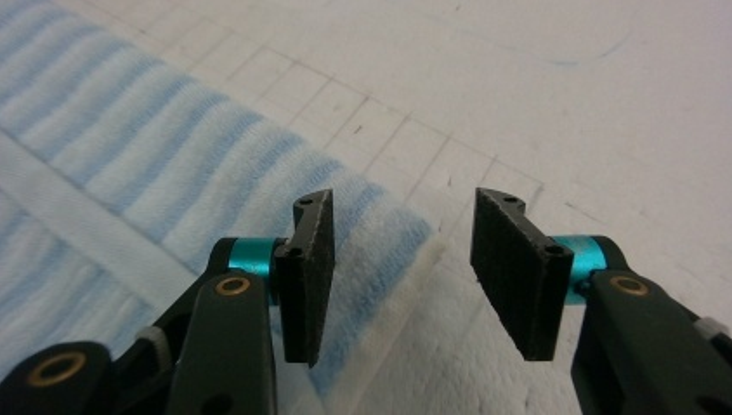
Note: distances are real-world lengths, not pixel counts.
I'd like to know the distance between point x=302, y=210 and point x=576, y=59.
Roughly 14.9 cm.
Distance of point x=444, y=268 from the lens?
Roughly 12.8 cm.
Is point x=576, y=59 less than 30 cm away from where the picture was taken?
Yes.
